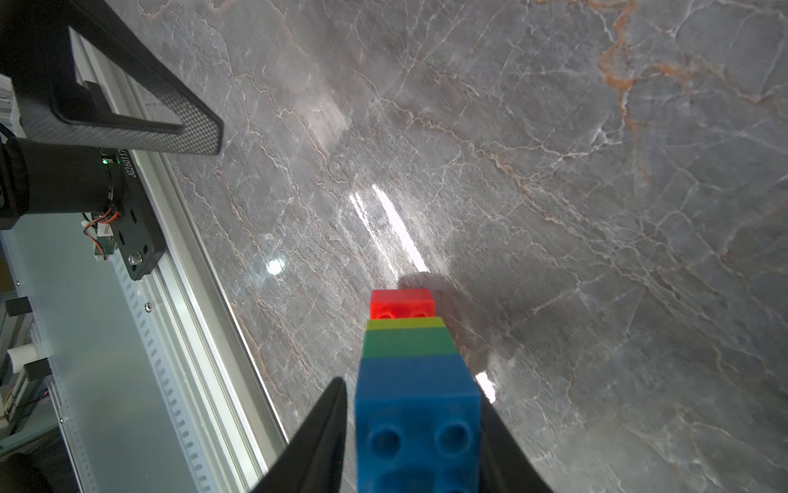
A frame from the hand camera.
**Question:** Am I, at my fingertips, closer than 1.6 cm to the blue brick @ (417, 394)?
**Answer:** No.

